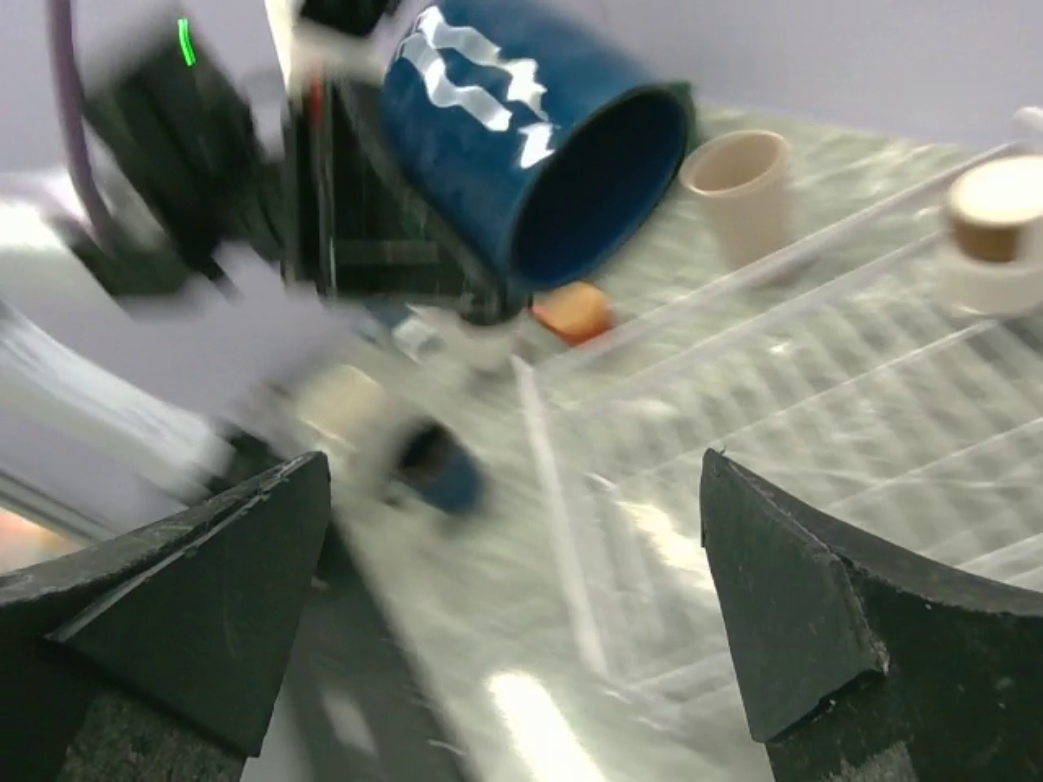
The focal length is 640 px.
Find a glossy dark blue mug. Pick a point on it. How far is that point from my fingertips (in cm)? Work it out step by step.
Where the fingertips would meet: pixel (511, 467), depth ≈ 14.9 cm
Glossy dark blue mug: pixel (538, 137), depth ≈ 19.8 cm
Ahead = object depth - fingertip depth = 19.8 - 14.9 = 4.9 cm
Right of the fingertips ≈ 0.7 cm
Down from the fingertips ≈ -9.6 cm
Straight-line distance = sqrt(ahead^2 + right^2 + down^2) = sqrt(4.9^2 + 0.7^2 + (-9.6)^2) = 10.8 cm
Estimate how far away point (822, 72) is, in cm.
69.9
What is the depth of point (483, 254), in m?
0.24
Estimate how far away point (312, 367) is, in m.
0.94
